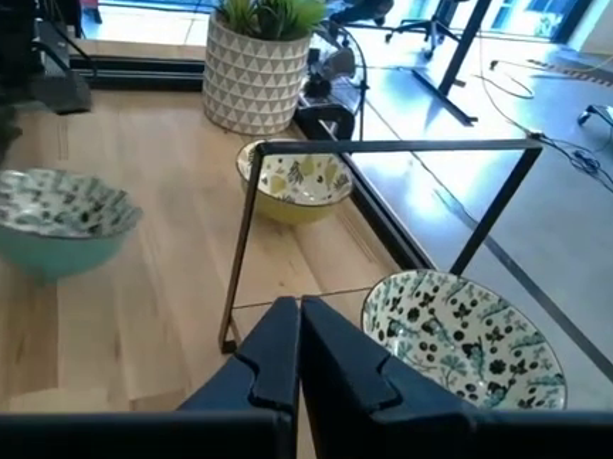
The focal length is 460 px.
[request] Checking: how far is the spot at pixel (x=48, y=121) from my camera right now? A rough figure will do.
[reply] 21 in.
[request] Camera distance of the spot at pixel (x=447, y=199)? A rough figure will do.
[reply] 90 in.
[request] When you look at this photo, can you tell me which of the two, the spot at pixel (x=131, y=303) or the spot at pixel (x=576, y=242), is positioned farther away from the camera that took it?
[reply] The spot at pixel (x=576, y=242).
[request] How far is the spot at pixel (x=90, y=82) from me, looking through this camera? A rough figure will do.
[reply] 24 in.
